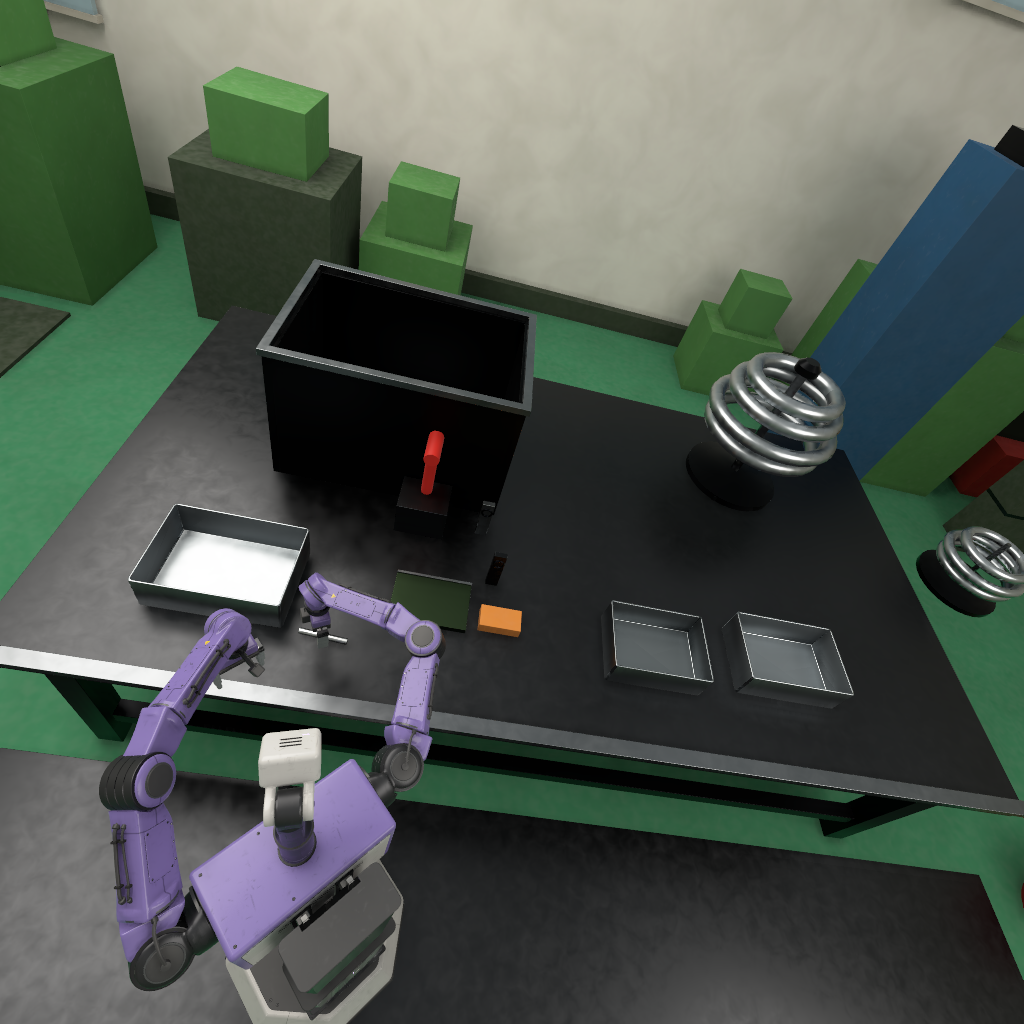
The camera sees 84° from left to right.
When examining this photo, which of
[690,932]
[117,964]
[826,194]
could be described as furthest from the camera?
[826,194]

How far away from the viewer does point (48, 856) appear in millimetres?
1899

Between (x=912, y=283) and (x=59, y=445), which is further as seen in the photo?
(x=912, y=283)

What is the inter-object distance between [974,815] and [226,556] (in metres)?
3.617

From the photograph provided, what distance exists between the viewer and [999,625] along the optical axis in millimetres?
3770

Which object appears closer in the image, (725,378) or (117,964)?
(117,964)

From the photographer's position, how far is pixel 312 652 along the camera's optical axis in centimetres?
172.1

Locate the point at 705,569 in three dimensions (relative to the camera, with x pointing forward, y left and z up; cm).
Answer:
(233.0, -79.2, -23.5)

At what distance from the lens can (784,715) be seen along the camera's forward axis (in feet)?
6.446

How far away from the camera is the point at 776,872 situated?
2410 millimetres

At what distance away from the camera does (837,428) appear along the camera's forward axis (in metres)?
2.312

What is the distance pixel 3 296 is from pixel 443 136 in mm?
3099

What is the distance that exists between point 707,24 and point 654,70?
37.6 cm

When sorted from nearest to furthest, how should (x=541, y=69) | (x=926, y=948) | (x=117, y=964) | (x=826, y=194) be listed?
(x=117, y=964), (x=926, y=948), (x=541, y=69), (x=826, y=194)

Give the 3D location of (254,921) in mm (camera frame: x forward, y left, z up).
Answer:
(990, 448, -713)

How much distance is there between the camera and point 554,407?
281.0 cm

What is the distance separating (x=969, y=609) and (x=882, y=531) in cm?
47.6

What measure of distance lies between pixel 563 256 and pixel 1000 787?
4348 millimetres

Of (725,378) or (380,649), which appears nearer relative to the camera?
(380,649)

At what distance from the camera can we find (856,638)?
2277 millimetres

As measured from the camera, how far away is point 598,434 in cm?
275.1

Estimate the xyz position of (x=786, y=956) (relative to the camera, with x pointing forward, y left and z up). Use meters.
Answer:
(2.214, -1.068, -1.729)

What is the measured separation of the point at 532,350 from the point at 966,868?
306.0 cm
